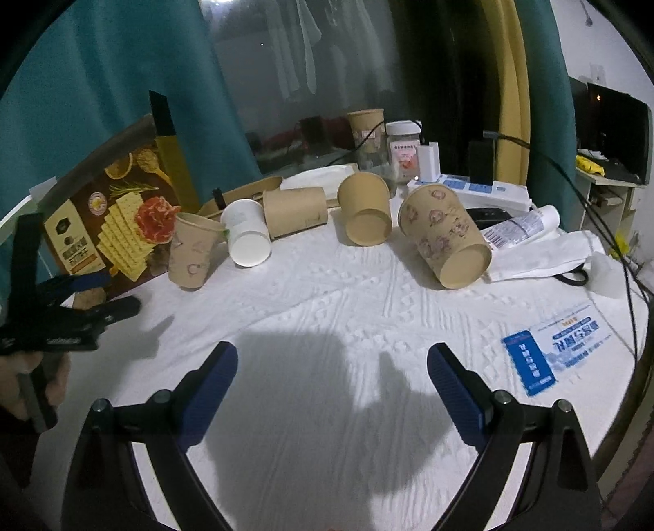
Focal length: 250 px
What would you say the width of the white cup at x=248, y=238 is, in inches?
=> 2.1 in
depth from camera for the white cup at x=248, y=238
Give it in inches.
=> 11.7 in
Can you tell how far the brown cup at x=432, y=216 is from the camera, in inches?
=> 8.0 in
Tell me the distance from the camera to the white-lidded jar at x=403, y=133. Give it in inches.
=> 14.5 in
